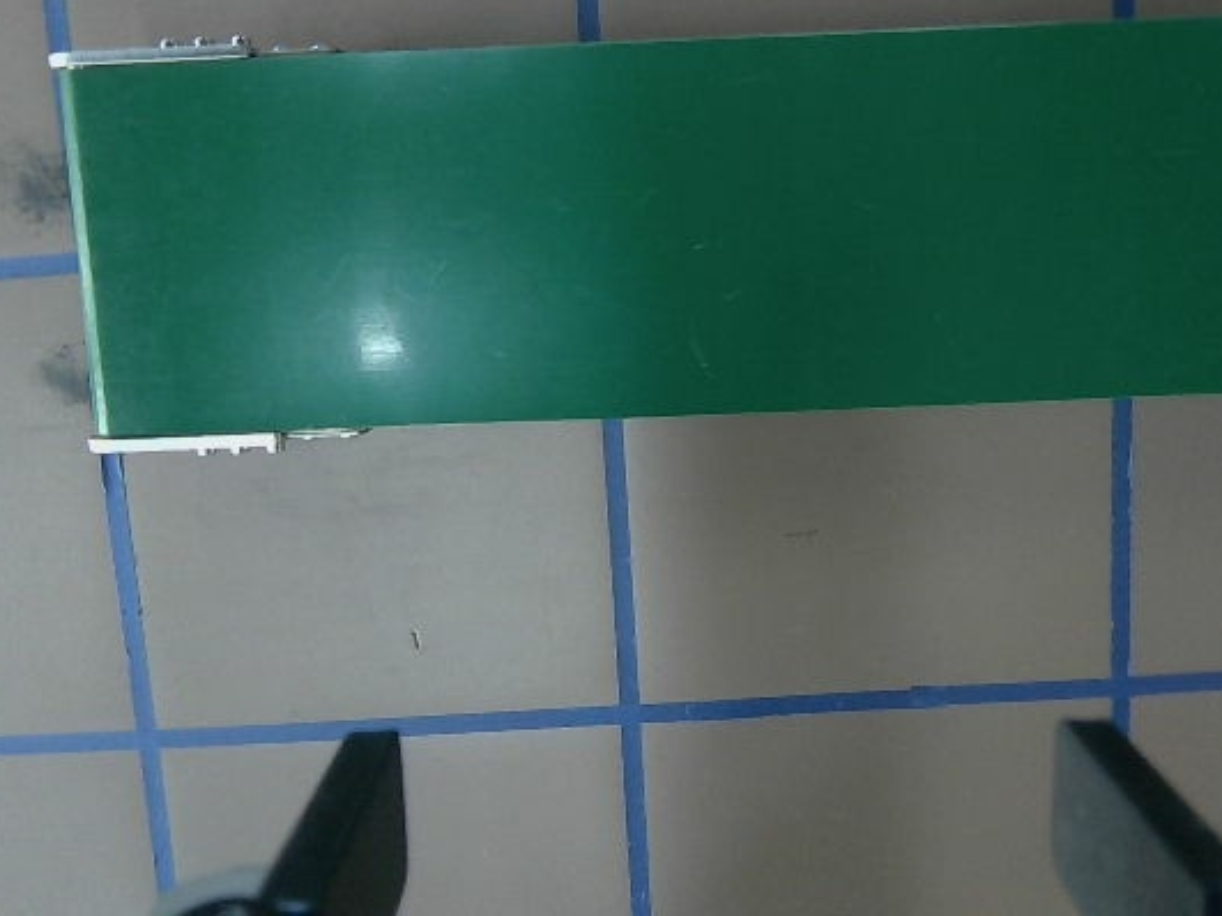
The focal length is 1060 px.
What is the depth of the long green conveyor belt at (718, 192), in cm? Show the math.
True size ≈ 14.6 cm
Edges: (713, 43), (727, 411)
Apparent size = √((727 - 713)² + (411 - 43)²) = 368 px
Depth = focal length × true size / apparent size = 1060 × 14.6 / 368 = 42.1 cm
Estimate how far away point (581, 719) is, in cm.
52.4
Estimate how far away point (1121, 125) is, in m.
0.419
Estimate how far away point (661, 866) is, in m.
0.533
